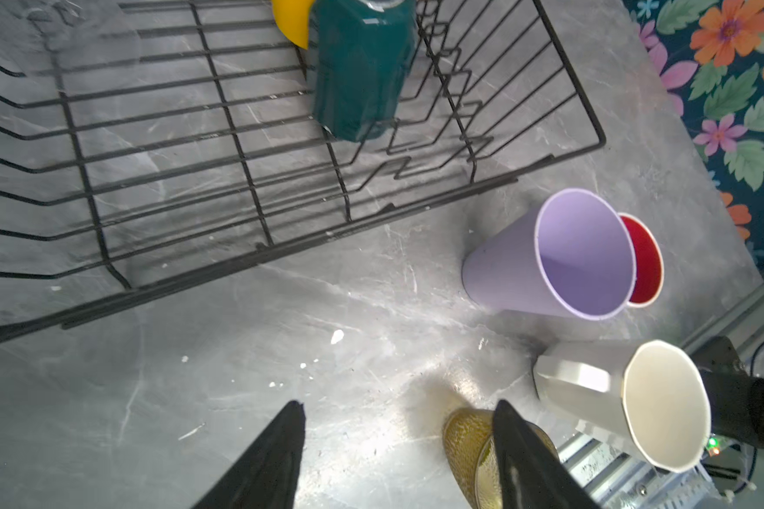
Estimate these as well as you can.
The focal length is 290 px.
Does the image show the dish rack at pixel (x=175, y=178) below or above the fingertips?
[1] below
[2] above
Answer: 2
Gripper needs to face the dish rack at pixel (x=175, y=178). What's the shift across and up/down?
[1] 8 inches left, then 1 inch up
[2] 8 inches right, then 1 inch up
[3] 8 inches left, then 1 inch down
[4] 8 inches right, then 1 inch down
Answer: 1
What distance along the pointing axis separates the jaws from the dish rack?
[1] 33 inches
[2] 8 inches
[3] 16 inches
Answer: 2
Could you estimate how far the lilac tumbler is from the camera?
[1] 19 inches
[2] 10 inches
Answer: 2
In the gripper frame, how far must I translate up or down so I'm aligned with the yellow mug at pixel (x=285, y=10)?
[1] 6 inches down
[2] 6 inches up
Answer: 2
